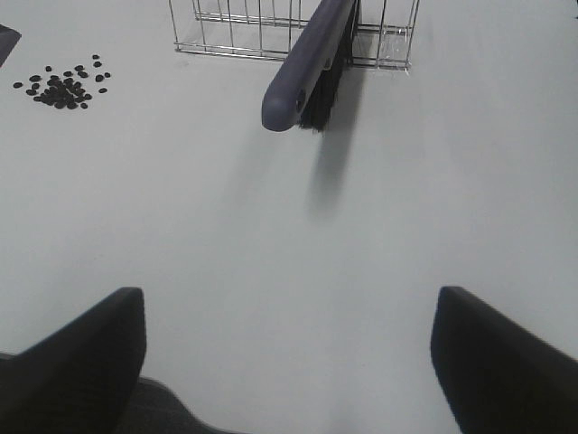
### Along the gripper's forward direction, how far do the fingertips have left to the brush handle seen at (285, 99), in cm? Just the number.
23.1

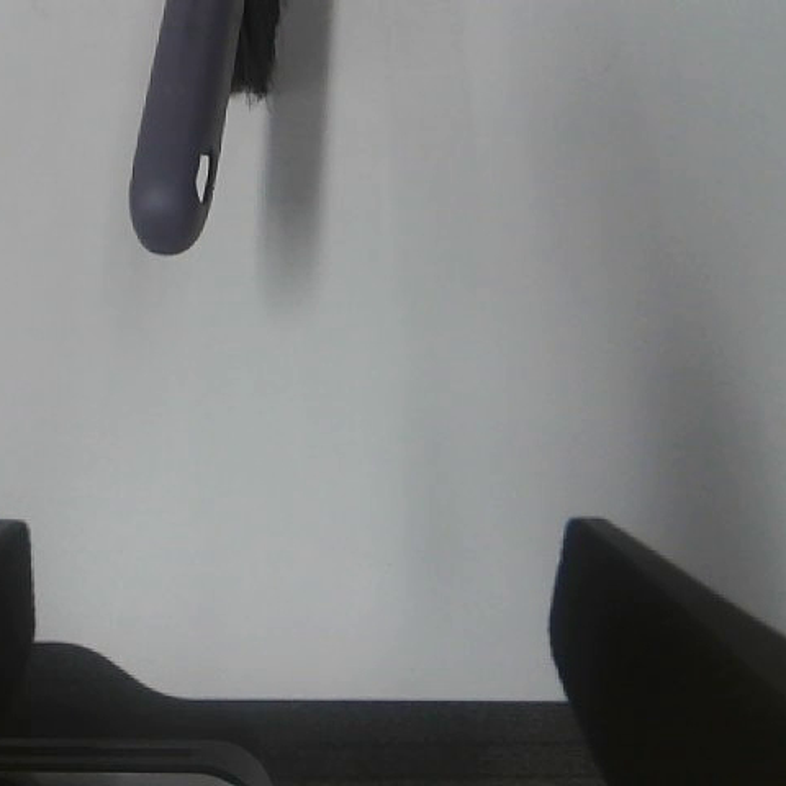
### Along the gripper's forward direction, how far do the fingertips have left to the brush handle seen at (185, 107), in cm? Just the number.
20.9

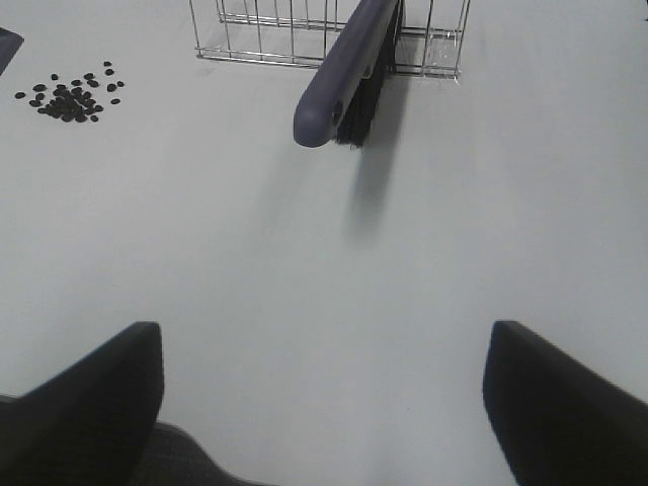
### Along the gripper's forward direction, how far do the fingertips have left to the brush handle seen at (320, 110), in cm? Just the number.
23.1

